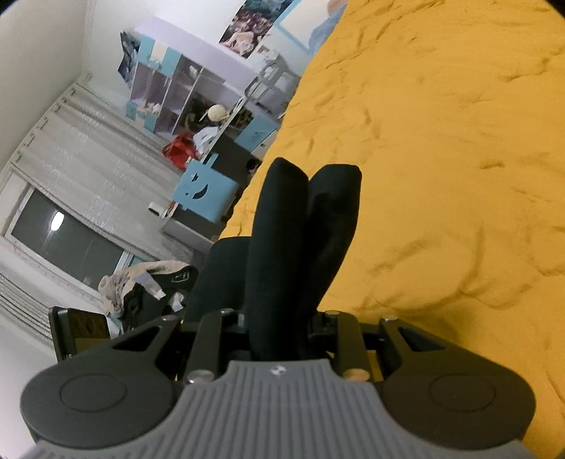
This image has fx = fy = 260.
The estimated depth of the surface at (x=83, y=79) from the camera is 7.0 feet.
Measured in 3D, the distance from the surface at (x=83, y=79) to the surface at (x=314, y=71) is 10.0 feet.
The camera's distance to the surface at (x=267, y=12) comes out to 4.5 feet.
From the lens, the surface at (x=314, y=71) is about 3.4 feet away.
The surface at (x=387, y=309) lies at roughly 1.1 feet from the camera.
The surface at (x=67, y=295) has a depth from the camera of 7.2 feet.
